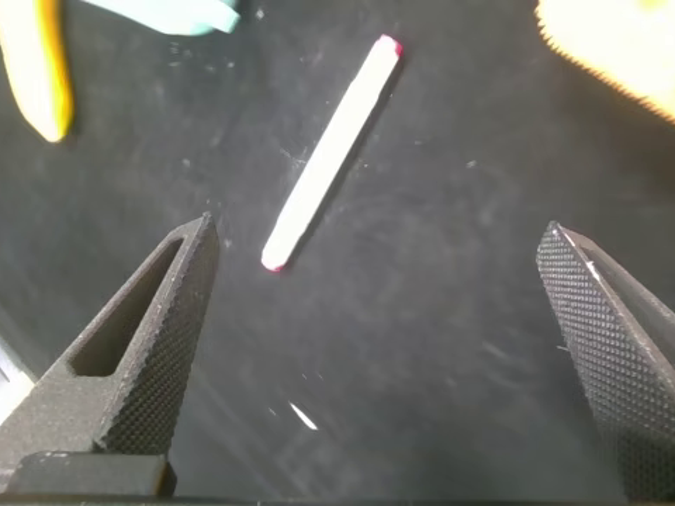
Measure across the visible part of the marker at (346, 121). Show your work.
Physical size ~ 15.4 cm
Endpoints: (267, 267), (392, 39)
Size in the image = sqrt((392 - 267)**2 + (267 - 39)**2) = 260 px
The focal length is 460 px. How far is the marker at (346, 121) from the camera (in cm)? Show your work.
Distance = focal length * physical size / size in the image = 460 * 15.4 / 260 = 27.2 cm
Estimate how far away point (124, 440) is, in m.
0.075
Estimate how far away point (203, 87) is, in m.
0.312
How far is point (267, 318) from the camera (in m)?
0.311
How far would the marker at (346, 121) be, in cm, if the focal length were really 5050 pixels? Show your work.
Distance = focal length * physical size / size in the image = 5050 * 15.4 / 260 = 299.1 cm
